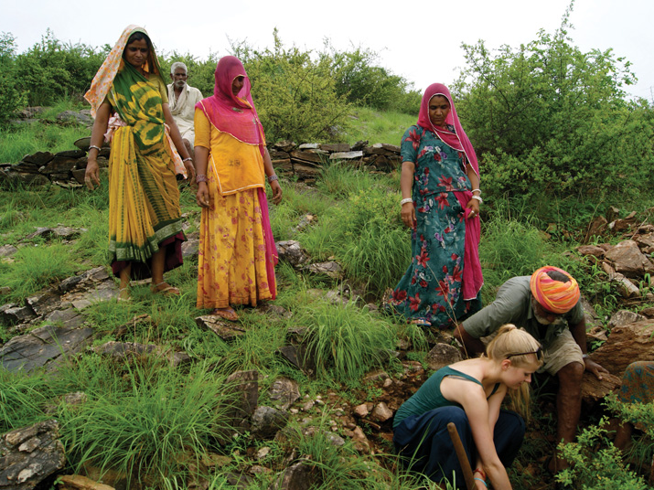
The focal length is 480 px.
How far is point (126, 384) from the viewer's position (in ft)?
8.88

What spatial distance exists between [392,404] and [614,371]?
1.52 m

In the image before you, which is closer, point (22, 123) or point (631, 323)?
point (631, 323)

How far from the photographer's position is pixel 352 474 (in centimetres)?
232

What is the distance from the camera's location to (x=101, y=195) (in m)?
6.16

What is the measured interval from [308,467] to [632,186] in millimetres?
5135

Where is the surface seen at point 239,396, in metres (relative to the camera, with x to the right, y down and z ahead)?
(-0.48, 0.83, 2.64)

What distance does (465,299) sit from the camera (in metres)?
3.68

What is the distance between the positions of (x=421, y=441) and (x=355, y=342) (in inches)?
35.0

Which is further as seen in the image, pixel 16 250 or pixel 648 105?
pixel 648 105

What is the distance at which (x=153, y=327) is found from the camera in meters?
3.36

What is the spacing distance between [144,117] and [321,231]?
2022 millimetres

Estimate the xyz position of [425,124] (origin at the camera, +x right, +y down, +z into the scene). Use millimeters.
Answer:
(780, -949, 3747)

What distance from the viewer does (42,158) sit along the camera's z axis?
20.8 feet

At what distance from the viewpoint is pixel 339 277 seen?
433 centimetres

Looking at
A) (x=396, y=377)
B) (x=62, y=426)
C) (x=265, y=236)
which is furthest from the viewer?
(x=265, y=236)

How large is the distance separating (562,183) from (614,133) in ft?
2.29

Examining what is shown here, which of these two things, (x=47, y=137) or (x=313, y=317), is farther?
(x=47, y=137)

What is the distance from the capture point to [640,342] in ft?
10.0

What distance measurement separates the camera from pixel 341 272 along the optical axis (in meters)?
4.40

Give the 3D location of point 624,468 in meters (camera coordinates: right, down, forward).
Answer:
(1.53, 1.15, 2.43)

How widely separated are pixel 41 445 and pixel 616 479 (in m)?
2.60

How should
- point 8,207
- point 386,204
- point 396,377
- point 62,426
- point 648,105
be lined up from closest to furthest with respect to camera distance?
point 62,426 < point 396,377 < point 386,204 < point 8,207 < point 648,105
